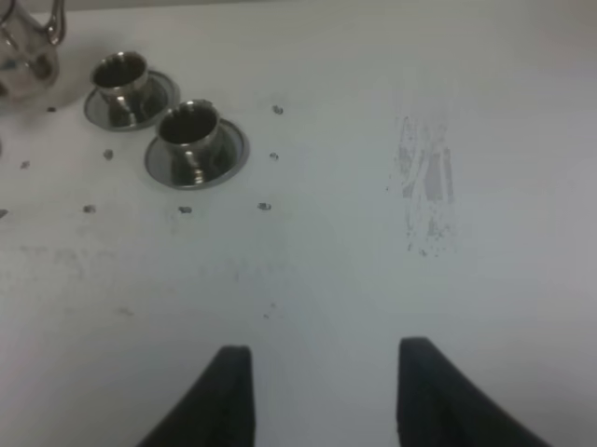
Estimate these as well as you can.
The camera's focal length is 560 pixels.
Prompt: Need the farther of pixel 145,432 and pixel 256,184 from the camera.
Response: pixel 256,184

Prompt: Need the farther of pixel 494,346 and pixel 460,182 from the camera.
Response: pixel 460,182

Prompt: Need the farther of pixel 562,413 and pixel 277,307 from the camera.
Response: pixel 277,307

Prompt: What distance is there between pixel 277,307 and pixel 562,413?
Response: 8 in

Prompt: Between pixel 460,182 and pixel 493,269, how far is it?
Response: 4 in

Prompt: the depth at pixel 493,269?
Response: 17 in

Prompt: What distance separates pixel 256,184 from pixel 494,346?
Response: 9 in

